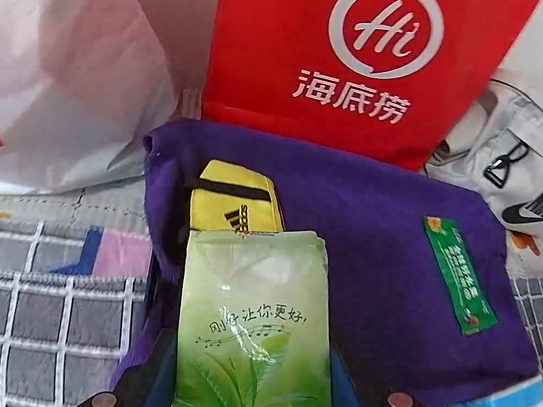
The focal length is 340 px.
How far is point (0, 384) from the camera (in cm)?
15.8
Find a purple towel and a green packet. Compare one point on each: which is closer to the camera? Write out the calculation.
Purple towel: pixel (390, 310), depth ≈ 25.0 cm
Green packet: pixel (251, 383), depth ≈ 9.8 cm
Depths: 9.8 < 25.0
Closer: green packet
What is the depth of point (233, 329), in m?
0.104
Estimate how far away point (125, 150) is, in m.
0.218
